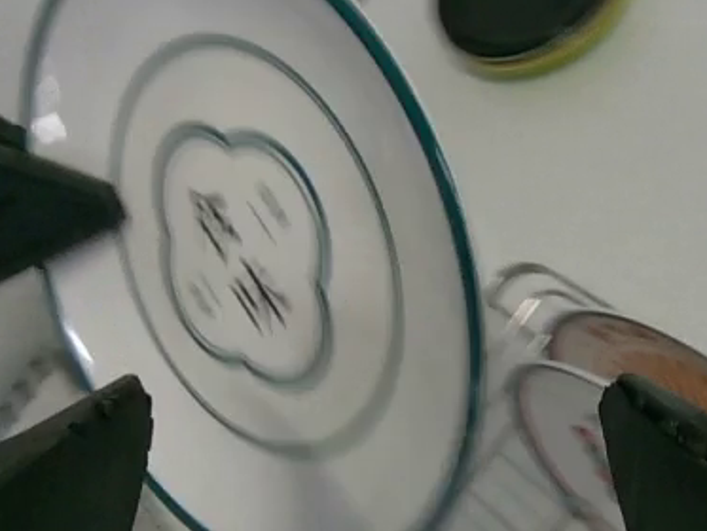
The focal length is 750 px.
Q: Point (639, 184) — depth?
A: About 48.8 cm from the camera.
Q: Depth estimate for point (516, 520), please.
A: Somewhere near 44.9 cm.
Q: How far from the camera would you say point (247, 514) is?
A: About 21.3 cm.
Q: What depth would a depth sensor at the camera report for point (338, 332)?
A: Roughly 19.2 cm.
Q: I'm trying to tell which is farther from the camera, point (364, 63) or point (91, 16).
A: Farther: point (91, 16)
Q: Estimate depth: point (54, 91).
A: 23.4 cm, roughly.
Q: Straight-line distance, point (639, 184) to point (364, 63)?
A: Approximately 38.7 cm.
